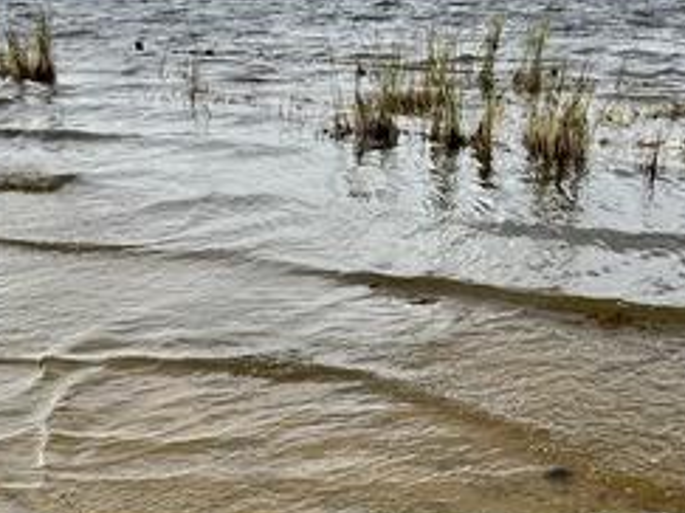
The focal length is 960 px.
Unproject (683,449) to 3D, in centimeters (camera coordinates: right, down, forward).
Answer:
(158, 90, 435)

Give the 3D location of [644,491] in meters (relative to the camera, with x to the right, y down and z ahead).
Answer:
(1.28, 1.00, 3.98)

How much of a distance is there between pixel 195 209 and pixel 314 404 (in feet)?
14.8

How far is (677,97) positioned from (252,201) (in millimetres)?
9048

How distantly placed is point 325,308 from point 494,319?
3.70ft

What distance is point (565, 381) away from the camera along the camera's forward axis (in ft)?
16.9

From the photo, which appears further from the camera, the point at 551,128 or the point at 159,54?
the point at 159,54

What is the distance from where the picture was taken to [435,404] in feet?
16.1

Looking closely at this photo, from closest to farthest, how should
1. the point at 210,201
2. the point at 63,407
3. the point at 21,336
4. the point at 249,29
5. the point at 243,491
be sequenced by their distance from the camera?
the point at 243,491, the point at 63,407, the point at 21,336, the point at 210,201, the point at 249,29

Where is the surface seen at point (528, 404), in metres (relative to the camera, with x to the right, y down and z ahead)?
(0.96, 0.76, 4.88)

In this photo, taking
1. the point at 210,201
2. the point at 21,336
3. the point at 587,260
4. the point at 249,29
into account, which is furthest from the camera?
the point at 249,29

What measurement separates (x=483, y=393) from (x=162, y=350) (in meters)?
1.91

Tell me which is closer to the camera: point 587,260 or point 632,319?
point 632,319

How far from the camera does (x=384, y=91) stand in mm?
13242

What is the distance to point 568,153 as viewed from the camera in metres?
10.7

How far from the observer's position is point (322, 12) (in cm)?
4282

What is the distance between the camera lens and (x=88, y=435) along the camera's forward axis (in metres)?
4.59

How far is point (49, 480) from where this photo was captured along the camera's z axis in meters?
4.17

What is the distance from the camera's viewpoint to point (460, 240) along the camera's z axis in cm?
790

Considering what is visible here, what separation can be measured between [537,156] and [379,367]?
20.3 ft

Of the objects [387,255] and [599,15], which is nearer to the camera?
[387,255]

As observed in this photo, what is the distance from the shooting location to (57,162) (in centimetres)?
1153

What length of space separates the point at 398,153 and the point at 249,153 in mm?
1827
